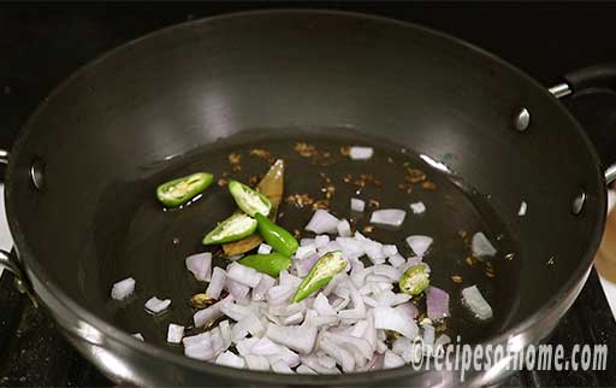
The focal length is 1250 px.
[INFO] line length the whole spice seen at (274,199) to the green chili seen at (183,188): 4.2cm
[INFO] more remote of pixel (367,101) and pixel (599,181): pixel (367,101)
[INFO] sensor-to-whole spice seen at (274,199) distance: 57.1cm
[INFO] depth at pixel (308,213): 56.7cm
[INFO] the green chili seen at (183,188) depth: 56.8cm
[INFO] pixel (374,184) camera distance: 58.4cm
